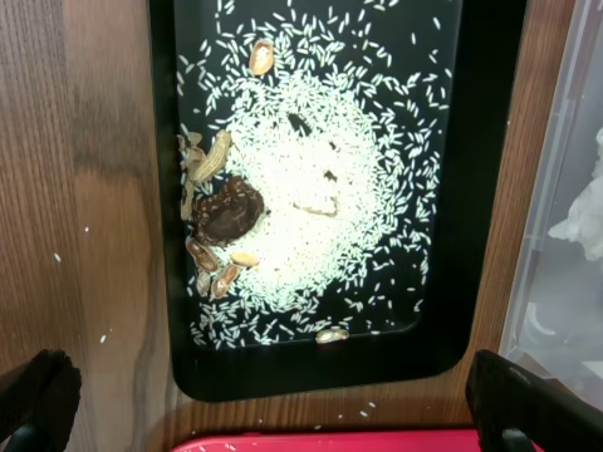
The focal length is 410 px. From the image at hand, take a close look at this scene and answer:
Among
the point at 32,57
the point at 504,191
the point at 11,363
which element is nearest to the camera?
the point at 32,57

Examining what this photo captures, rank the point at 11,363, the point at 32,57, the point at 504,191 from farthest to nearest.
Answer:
1. the point at 504,191
2. the point at 11,363
3. the point at 32,57

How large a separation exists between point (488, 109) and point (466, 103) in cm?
1.4

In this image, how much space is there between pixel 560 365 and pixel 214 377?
0.28 metres

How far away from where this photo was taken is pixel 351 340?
0.966 ft

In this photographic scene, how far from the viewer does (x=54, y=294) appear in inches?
9.36

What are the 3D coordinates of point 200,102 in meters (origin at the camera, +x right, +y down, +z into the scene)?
(-0.057, -0.069, 0.224)

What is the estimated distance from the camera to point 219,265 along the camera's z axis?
0.25m

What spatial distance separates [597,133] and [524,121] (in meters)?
0.05

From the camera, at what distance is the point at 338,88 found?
9.47 inches

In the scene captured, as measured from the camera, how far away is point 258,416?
0.980ft

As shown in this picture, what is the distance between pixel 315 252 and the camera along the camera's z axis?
10.51 inches

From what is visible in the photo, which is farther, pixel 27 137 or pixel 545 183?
pixel 545 183

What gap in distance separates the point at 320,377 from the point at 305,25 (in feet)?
0.72

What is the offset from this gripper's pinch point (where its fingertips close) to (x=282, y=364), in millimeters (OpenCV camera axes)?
(-6, 61, 183)

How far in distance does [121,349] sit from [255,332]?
89 mm

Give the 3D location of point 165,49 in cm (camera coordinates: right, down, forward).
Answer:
(-7.2, -9.3, 21.0)

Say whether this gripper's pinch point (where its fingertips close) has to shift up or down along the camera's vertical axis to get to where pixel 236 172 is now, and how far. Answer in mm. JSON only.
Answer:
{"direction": "up", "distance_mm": 65}

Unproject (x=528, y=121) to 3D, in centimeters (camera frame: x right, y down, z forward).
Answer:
(15.0, -7.0, 27.9)

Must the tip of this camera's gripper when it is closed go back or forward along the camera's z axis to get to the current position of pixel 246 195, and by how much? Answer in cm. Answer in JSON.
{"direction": "forward", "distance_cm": 14.2}

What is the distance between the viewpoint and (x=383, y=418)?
0.33 meters

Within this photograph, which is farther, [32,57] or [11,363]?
[11,363]

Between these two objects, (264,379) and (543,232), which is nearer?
(264,379)

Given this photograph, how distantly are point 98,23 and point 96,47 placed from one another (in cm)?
1.2

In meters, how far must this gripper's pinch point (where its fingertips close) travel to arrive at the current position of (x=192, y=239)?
0.16

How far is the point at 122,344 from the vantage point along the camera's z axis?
25.7 centimetres

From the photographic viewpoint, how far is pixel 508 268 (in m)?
0.31
